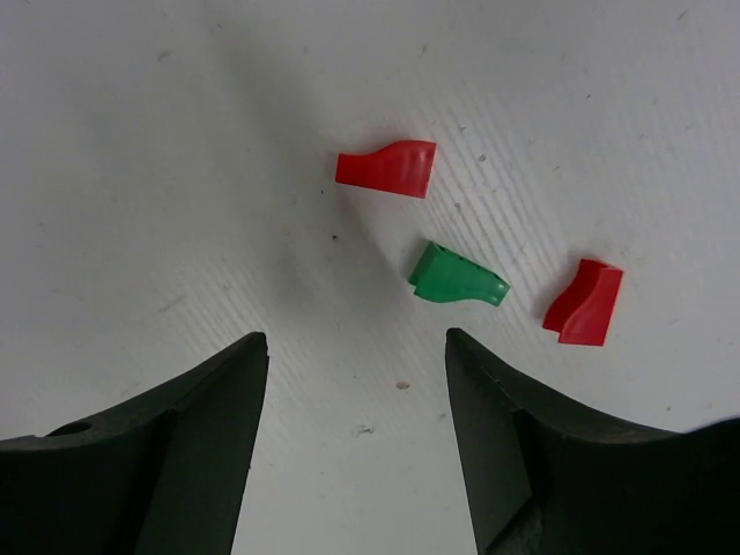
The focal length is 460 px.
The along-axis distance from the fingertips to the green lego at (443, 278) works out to 3 cm.
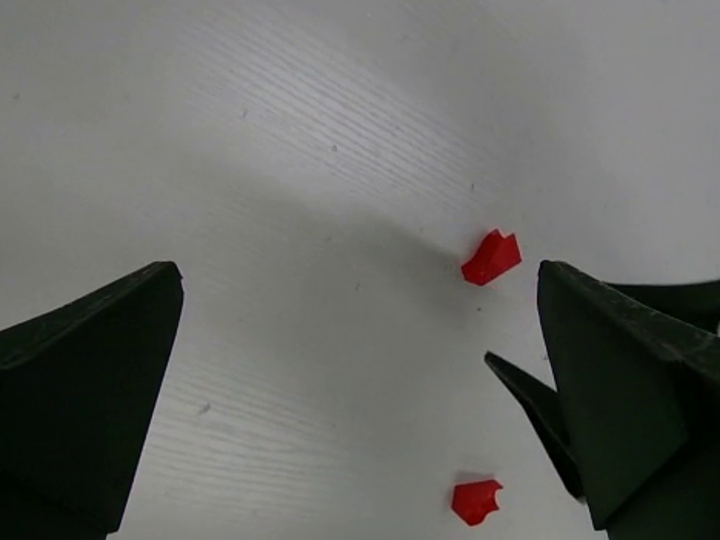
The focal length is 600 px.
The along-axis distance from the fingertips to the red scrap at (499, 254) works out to 11 cm.
